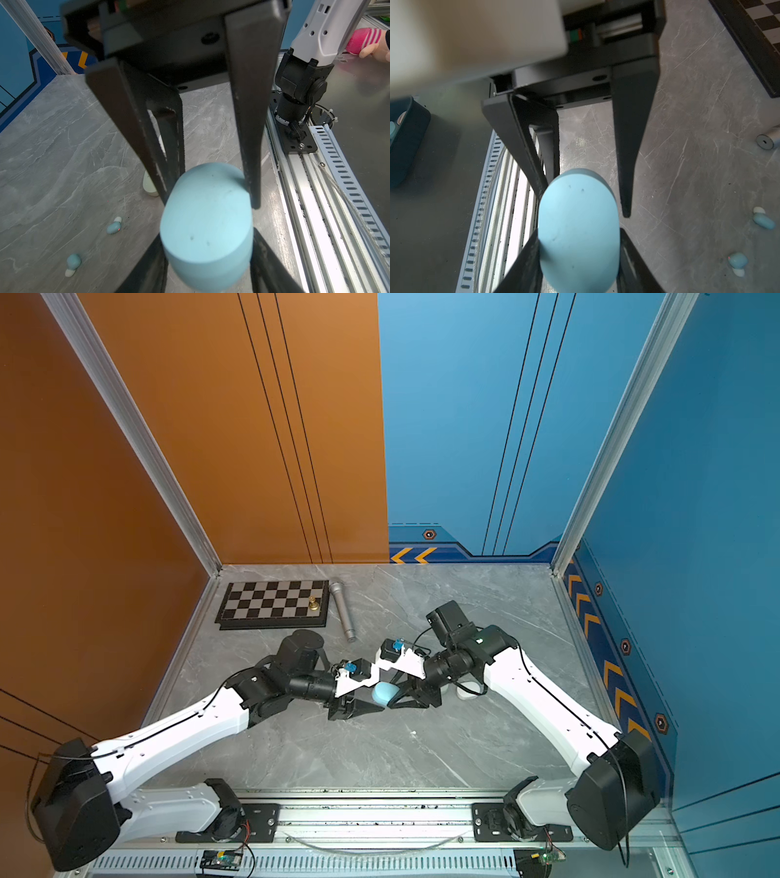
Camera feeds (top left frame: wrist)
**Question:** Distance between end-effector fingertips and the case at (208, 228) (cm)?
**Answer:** about 3.1 cm

